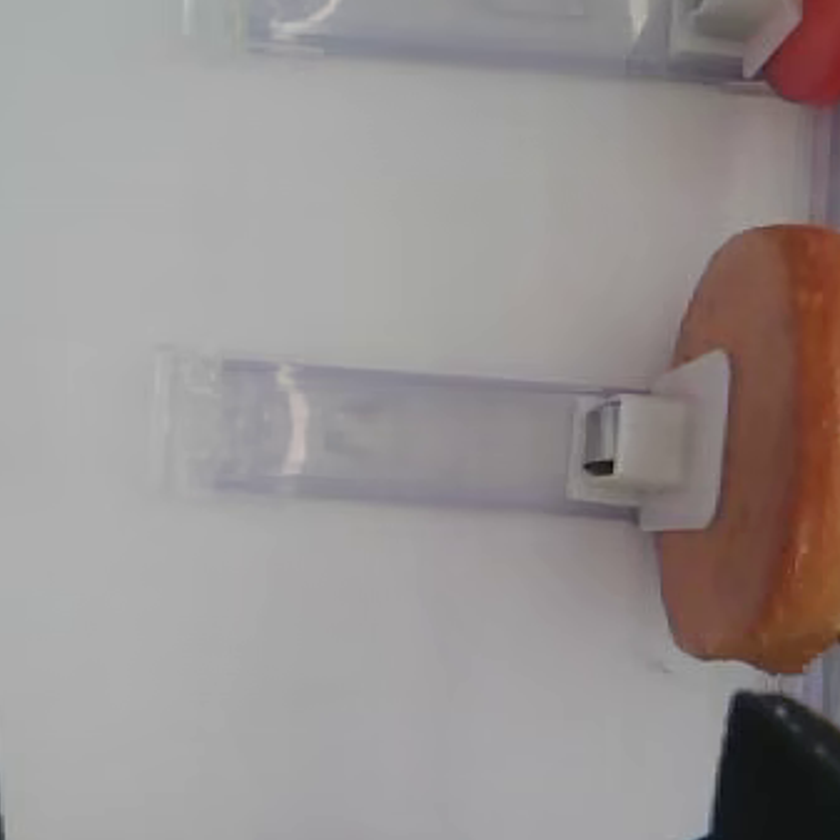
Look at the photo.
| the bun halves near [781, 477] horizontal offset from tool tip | right: 8.0 centimeters |
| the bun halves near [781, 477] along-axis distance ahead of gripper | 10.4 centimeters |
